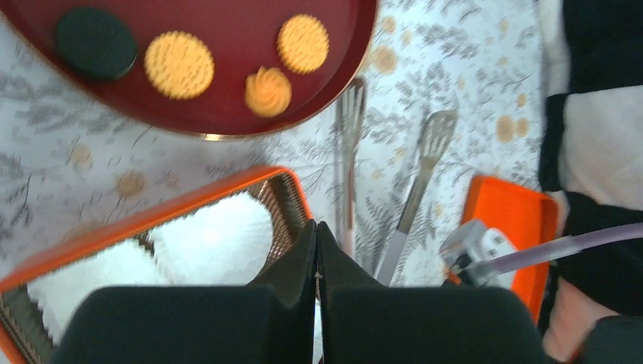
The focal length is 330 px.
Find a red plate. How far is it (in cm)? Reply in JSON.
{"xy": [235, 24], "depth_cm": 27.5}
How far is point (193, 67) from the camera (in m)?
0.25
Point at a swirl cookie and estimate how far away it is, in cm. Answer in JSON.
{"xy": [268, 91], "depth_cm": 27.9}
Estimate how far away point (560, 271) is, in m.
0.51
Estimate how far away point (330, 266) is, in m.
0.09
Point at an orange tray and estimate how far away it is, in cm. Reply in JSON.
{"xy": [516, 210], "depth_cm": 48.4}
